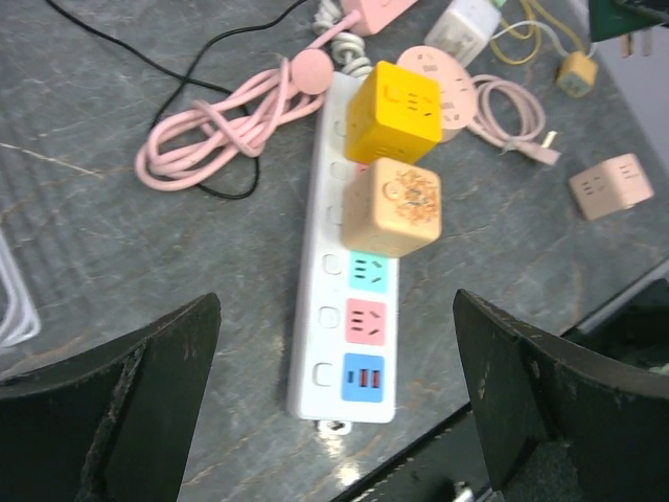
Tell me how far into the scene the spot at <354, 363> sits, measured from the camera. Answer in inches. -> 12.0 inches
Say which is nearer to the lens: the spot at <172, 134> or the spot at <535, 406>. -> the spot at <535, 406>
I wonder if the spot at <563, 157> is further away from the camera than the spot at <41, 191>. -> yes
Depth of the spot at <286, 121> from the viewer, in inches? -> 13.5 inches
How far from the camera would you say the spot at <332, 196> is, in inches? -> 13.3 inches
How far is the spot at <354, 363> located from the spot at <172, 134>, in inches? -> 8.9 inches
